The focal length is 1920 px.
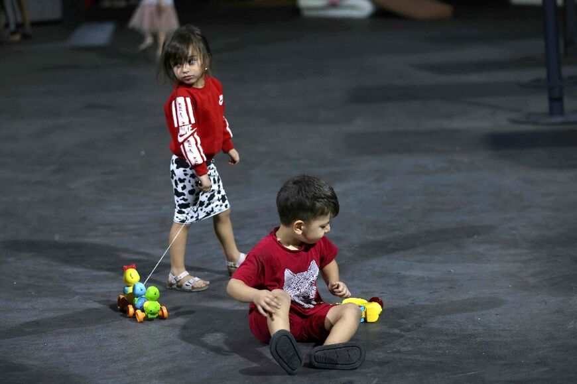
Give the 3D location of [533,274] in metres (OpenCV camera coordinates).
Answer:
(1.40, 0.47, 10.95)

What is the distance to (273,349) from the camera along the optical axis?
27.2 feet

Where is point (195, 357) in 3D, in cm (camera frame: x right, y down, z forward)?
(-44, 77, 897)

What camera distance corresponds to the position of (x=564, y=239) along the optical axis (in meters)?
12.2

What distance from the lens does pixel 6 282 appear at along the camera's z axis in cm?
1158

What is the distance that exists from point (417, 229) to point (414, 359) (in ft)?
14.5

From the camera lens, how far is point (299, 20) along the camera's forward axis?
1752 inches

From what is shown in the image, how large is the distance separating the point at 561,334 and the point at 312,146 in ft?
31.9

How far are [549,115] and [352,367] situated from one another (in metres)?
12.0

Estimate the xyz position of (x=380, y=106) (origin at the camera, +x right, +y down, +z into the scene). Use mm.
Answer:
(1086, -1012, 22672)

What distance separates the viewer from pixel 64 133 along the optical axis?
21.0 metres

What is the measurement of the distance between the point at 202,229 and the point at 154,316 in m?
3.69

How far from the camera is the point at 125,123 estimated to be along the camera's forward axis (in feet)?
71.7

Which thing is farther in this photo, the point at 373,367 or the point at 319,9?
the point at 319,9

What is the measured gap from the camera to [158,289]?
441 inches

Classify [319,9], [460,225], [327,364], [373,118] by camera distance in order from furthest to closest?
[319,9]
[373,118]
[460,225]
[327,364]

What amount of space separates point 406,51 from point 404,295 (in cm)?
2178

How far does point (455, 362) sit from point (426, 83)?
56.1ft

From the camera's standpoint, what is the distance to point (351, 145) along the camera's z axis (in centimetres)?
1861

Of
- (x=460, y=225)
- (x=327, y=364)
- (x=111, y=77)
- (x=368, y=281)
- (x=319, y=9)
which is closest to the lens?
(x=327, y=364)

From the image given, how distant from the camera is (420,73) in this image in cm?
2725

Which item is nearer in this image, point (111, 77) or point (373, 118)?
point (373, 118)
